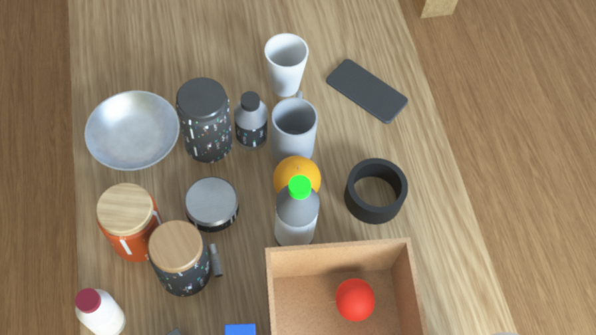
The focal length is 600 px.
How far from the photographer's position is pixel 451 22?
2239 millimetres

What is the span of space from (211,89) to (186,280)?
0.928ft

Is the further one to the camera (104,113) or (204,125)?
(104,113)

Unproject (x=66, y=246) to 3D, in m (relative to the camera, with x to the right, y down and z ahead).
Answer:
(-0.677, 0.233, 1.767)

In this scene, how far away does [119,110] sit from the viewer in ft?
3.345

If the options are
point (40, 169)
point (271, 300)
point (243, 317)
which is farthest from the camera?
point (40, 169)

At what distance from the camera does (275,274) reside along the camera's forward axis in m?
0.899

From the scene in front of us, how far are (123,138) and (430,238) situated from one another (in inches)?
20.90

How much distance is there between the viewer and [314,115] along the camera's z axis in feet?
3.103

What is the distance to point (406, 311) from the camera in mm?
847

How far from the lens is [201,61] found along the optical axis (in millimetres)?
1097

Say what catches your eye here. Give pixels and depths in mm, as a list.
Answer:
- battery [215, 260]: 910 mm
- bottle [251, 121]: 941 mm
- bowl [132, 130]: 1018 mm
- jar [204, 119]: 881 mm

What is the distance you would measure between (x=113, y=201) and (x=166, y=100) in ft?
0.788

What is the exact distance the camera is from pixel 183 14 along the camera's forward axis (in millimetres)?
1145

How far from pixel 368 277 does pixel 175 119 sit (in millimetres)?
404

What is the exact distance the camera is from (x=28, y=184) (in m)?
1.852

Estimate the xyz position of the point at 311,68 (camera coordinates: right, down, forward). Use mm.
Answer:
(25, -182, 1102)

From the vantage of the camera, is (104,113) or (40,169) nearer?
(104,113)
